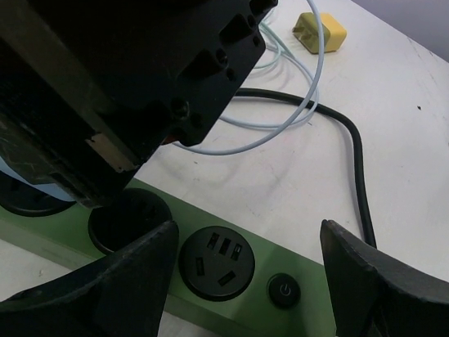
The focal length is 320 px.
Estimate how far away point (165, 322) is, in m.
0.16
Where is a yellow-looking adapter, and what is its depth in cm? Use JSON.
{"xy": [333, 34], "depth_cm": 34.2}
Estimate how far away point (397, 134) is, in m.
0.32
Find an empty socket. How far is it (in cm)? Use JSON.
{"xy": [217, 272], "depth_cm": 14.7}
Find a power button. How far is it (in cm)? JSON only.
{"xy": [284, 290], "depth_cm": 15.6}
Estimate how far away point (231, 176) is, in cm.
22.1
